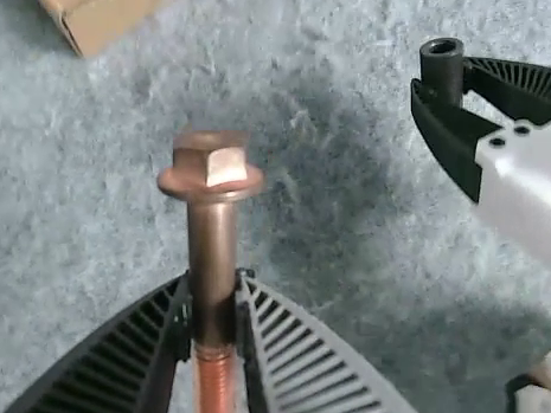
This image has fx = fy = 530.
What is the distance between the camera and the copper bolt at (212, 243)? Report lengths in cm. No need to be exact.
Roughly 12 cm

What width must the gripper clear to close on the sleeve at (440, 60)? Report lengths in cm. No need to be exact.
Roughly 2 cm

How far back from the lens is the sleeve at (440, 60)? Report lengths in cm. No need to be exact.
Roughly 23 cm

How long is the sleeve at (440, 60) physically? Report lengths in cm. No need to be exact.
Roughly 3 cm

